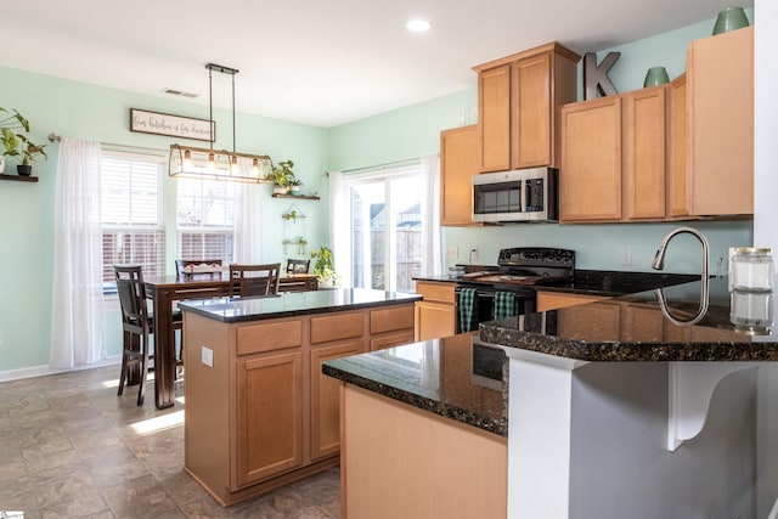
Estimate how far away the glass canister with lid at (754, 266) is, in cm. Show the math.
Edges: (728, 269), (774, 269)
Physical size ≈ 11.6 cm
Apparent size = 774 − 728 = 46 px
Focal length ≈ 480 px
Distance from the camera = focal length × physical size / apparent size = 480 × 11.6 / 46 = 121.0 cm
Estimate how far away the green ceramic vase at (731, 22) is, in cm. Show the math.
Edges: (712, 30), (749, 20)
Physical size ≈ 21.0 cm
Apparent size = √((749 − 712)² + (30 − 20)²) = 38 px
Distance from the camera = focal length × physical size / apparent size = 480 × 21.0 / 38 = 265.3 cm
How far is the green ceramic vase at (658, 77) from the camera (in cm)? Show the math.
Edges: (644, 79), (669, 79)
Physical size ≈ 17.3 cm
Apparent size = 669 − 644 = 25 px
Distance from the camera = focal length × physical size / apparent size = 480 × 17.3 / 25 = 332.2 cm
